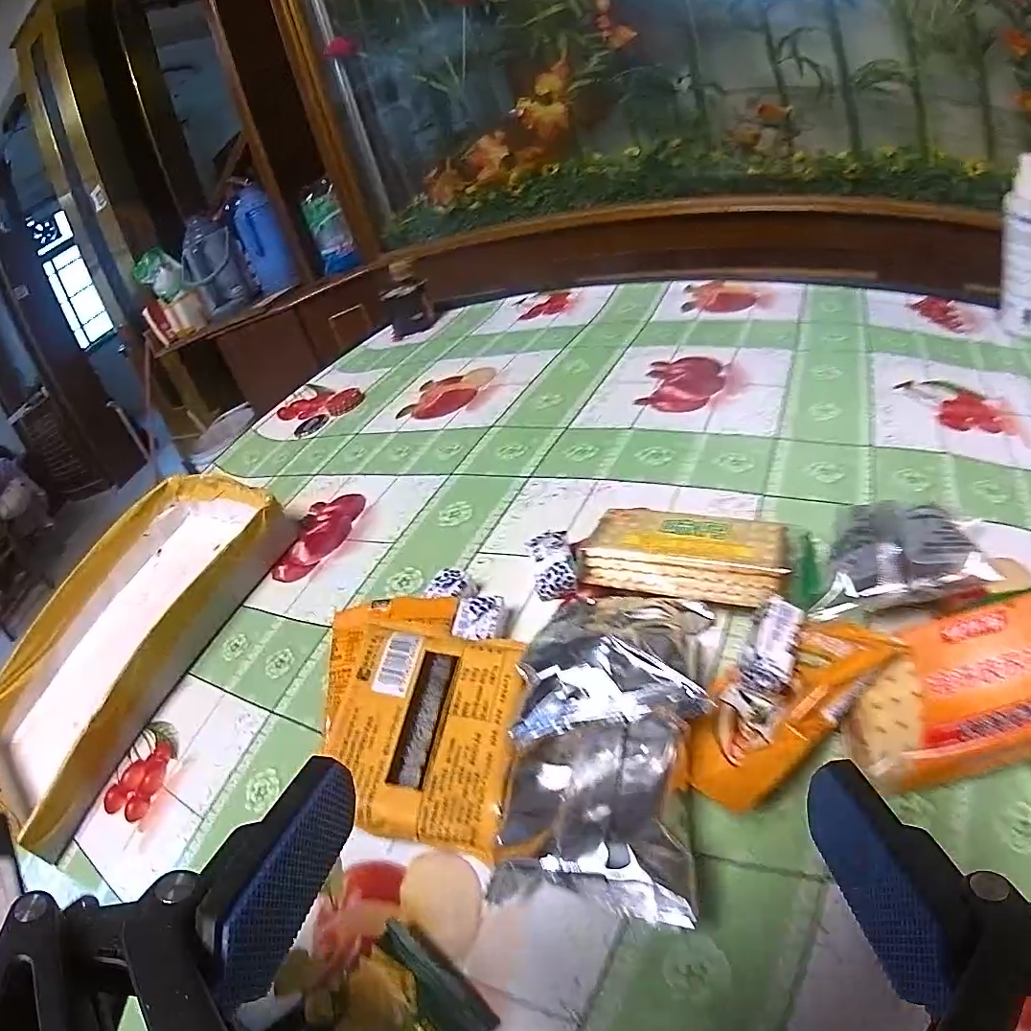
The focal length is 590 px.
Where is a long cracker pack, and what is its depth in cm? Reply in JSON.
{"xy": [688, 557], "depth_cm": 25.0}
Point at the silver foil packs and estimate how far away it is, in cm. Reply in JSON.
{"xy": [602, 753], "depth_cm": 19.1}
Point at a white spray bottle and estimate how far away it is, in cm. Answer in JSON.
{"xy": [1025, 245], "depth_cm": 32.1}
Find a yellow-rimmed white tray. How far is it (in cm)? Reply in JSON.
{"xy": [113, 648], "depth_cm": 34.7}
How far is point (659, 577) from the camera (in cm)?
25.0
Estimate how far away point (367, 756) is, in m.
0.20
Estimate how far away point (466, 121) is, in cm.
103.0
